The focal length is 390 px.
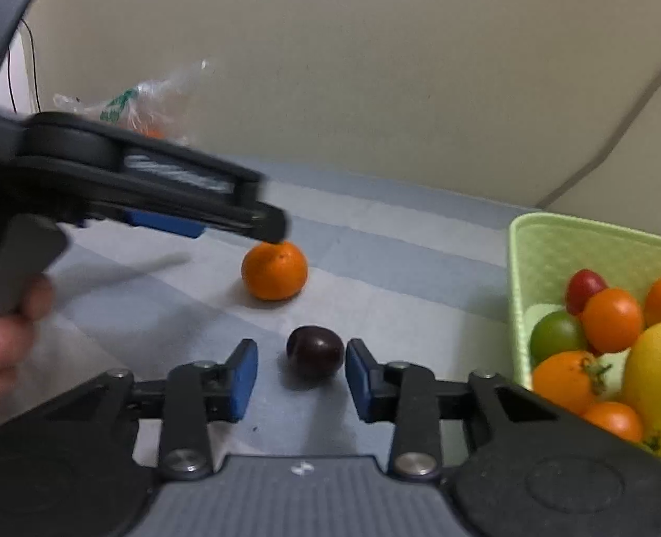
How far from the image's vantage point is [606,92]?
0.257 meters

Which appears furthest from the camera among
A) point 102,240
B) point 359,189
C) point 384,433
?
point 359,189

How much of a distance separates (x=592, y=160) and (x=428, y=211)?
0.569ft

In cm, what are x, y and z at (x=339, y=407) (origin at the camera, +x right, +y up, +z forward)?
(0.5, -6.1, 16.6)

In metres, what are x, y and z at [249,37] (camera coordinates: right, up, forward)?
(-0.085, 0.251, 0.366)

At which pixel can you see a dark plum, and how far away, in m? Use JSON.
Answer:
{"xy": [315, 352], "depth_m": 0.168}

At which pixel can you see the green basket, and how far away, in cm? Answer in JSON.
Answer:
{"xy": [572, 245], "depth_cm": 19.7}

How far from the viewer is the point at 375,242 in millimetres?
282

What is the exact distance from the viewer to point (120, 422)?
67mm

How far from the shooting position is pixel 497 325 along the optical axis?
0.671ft

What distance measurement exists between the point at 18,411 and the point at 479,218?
0.356m

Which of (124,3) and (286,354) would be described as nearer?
(286,354)

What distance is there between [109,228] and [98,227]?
0.049ft

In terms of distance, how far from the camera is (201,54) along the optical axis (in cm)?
39.8

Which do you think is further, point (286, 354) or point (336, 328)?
point (336, 328)

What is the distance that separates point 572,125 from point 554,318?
0.231 meters

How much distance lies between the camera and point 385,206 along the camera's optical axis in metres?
0.331

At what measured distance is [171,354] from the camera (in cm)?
19.1

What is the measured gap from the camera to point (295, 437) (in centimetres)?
15.4
